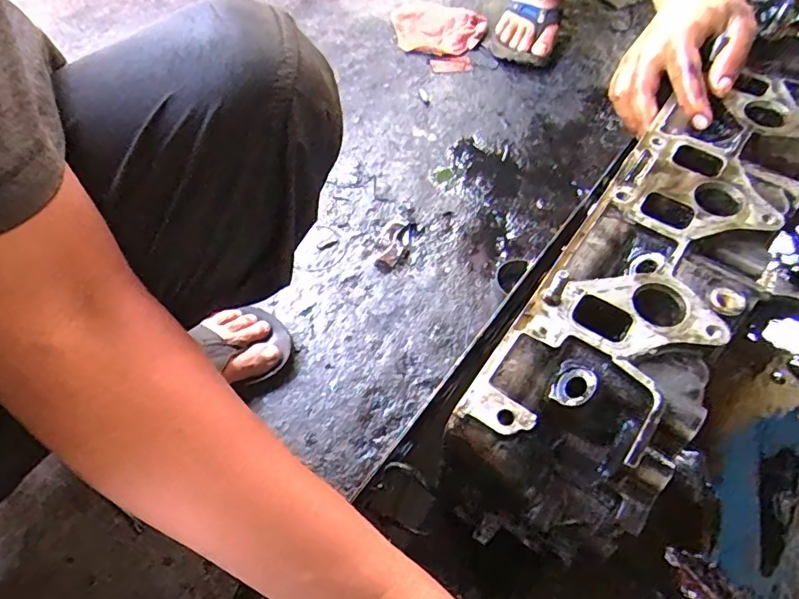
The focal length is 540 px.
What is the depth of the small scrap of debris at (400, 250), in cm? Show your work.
Opposite edges: (411, 221), (383, 273)
Actual span ~ 7.5 cm
Apparent span = sqrt((411 - 383)**2 + (273 - 221)**2) = 59 px
Distance from the camera = focal length * actual span / apparent span = 540 * 7.5 / 59 = 68.6 cm
